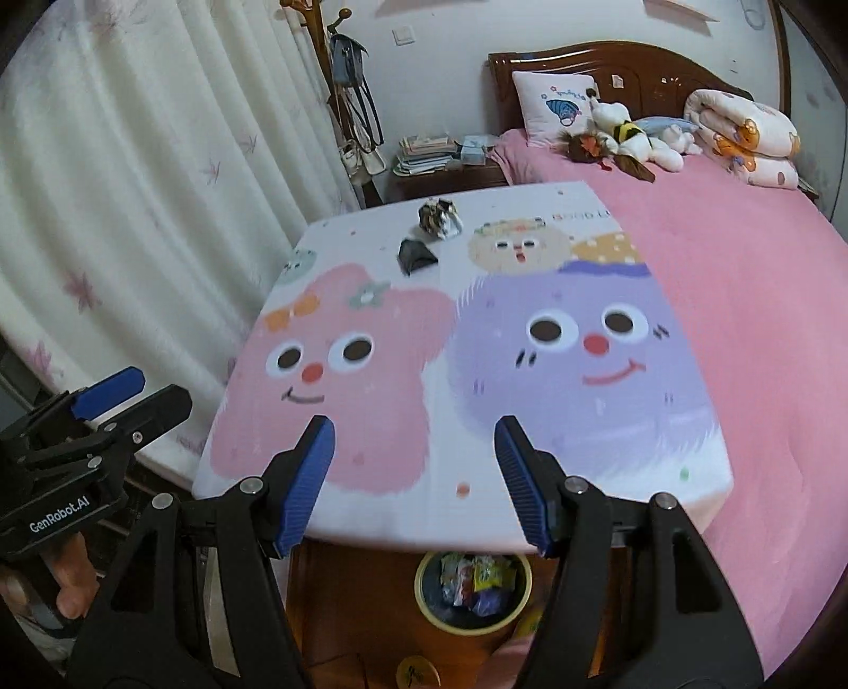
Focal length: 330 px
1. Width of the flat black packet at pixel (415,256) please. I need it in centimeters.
Around 5.8 centimeters across.
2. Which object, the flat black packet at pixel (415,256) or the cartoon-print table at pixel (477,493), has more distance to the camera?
The farther one is the flat black packet.
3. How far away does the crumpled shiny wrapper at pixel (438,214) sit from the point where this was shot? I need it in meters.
It's about 0.581 meters away.
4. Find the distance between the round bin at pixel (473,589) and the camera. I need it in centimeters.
Looks like 62.7 centimeters.
